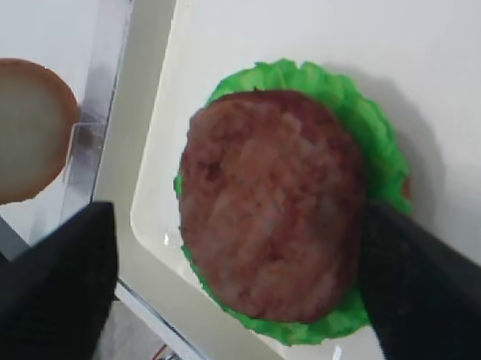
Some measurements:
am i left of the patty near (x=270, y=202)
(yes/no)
Yes.
